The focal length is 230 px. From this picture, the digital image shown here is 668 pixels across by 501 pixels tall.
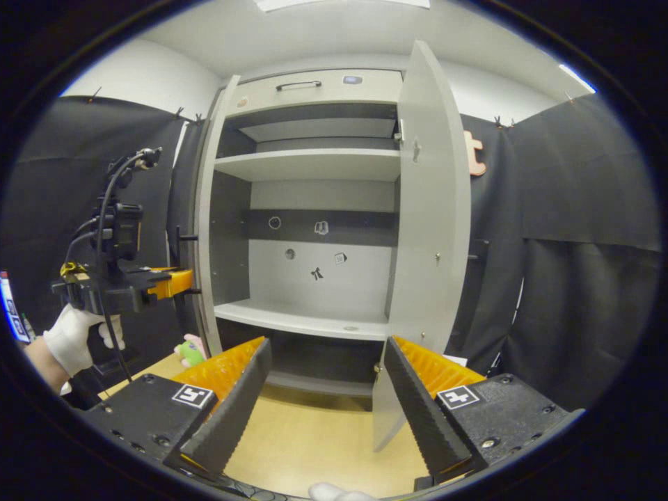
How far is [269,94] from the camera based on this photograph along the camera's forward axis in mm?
364

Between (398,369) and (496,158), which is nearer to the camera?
(398,369)

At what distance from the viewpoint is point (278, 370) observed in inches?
20.57

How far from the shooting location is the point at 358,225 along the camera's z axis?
0.630 meters

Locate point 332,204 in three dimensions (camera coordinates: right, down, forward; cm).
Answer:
(-0.4, -14.9, 63.0)

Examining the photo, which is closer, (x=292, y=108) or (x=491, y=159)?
(x=292, y=108)

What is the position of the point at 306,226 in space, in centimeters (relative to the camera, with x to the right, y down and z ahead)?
(-8.1, -8.0, 65.0)

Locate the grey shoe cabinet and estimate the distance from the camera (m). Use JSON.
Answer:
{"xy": [311, 87], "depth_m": 0.351}

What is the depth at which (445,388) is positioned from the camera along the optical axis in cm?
7.4

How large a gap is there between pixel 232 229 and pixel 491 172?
908 mm

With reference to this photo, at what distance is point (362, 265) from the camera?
0.647 m

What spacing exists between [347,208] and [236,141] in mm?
385

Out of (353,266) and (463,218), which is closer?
(463,218)

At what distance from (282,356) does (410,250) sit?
19.94 inches

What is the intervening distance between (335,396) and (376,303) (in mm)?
357

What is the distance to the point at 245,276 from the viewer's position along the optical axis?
0.672 metres

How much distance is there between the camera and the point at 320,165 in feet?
1.517

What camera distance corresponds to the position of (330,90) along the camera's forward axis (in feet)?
1.141
